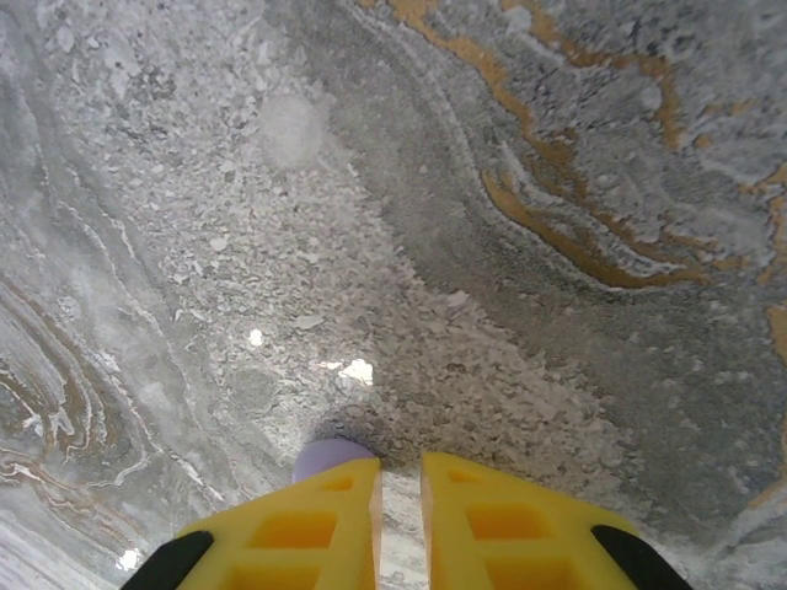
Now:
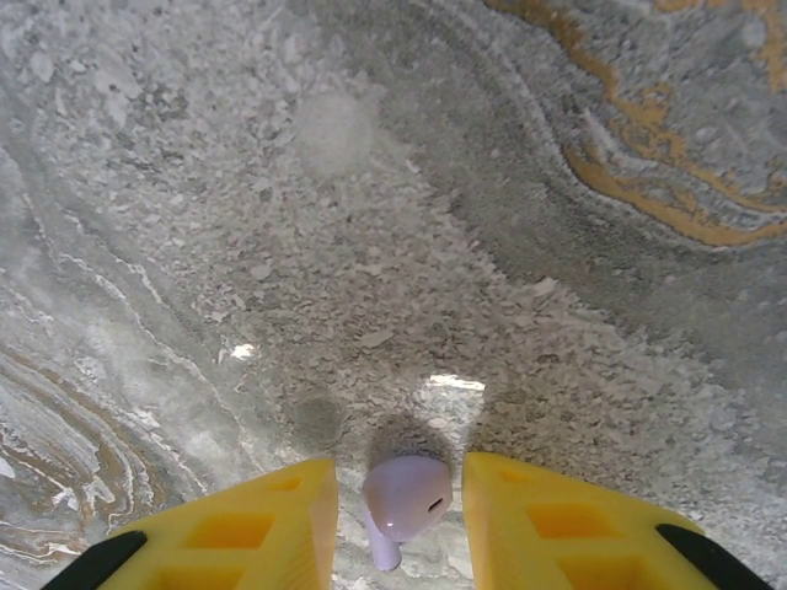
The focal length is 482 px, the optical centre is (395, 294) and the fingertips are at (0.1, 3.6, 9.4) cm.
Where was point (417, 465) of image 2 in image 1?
[342, 450]
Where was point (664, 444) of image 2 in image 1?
[556, 470]
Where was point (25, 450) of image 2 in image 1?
[6, 372]
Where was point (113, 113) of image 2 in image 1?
[116, 86]
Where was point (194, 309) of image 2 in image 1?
[161, 268]
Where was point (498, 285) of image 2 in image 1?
[417, 290]
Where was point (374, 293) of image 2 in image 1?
[310, 279]
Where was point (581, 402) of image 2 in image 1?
[482, 415]
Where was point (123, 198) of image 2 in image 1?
[115, 160]
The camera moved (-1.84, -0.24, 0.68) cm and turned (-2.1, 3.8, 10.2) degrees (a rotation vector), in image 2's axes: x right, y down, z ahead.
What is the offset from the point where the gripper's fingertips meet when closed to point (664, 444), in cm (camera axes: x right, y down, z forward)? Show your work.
Match in image 1: (556, 470)
Lens distortion: small
With the camera's turn undone = (556, 470) rotated by (2.1, -3.8, -10.2) degrees = (546, 419)
Disparity in x = 546 − 664 = -118 px
Pixels from centre = 546 − 395 = 151 px
Depth = (focal length × move right − pixels from centre × move ahead) ÷ disparity = (482 × (-1.84) − 151 × 0.68) ÷ (-118) = (-886.88 − 102.68) ÷ (-118) = -989.56 ÷ (-118) = 8.4 cm
Right of the camera = (x − centre x) × depth ÷ focal length = (664 − 395) × 8.4 ÷ 482 = 4.7 cm
Down from the camera = (y − centre y) × depth ÷ focal length = (444 − 294) × 8.4 ÷ 482 = 2.6 cm
From the fingertips = (right, down, depth) − fingertips = (4.7, 2.6, 8.4) − (0.1, 3.6, 9.4) = (4.6, -1.0, -1.0) cm
Would the fingertips close on that exact spot? maybe
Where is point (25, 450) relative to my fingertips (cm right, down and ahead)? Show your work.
Match in image 1: (6, 372)
Lens distortion: small
With the camera's turn undone = (6, 372) rotated by (2.1, -3.8, -10.2) degrees = (-26, 432)
Disparity in x = -26 − 25 = -51 px
Pixels from centre = -26 − 395 = -421 px
Depth = (focal length × move right − pixels from centre × move ahead) ÷ disparity = (482 × (-1.84) − (-421) × 0.68) ÷ (-51) = (-886.88 − (-286.28)) ÷ (-51) = -600.6 ÷ (-51) = 11.8 cm
Right of the camera ≈ -9.2 cm
Down from the camera ≈ 3.9 cm
From the fingertips = (right, down, depth) − fingertips = (-9.2, 3.9, 11.8) − (0.1, 3.6, 9.4) = (-9.3, 0.3, 2.4) cm
Would the fingertips close on that exact spot? no
